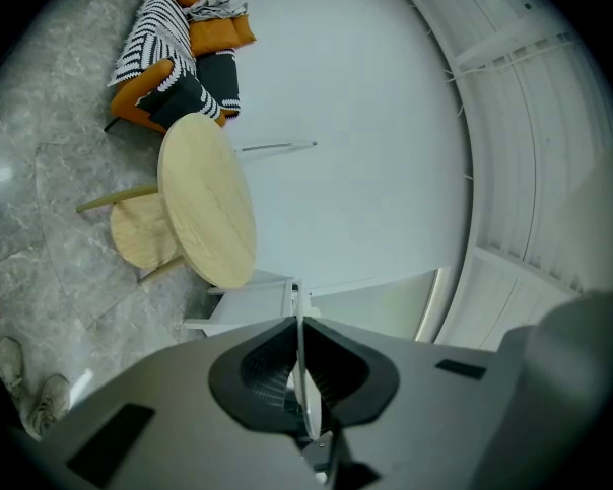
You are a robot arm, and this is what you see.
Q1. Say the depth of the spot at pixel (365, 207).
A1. 43.3 in

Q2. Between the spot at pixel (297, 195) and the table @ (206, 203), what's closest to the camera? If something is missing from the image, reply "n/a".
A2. the table @ (206, 203)

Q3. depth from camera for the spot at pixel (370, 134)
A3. 36.5 in

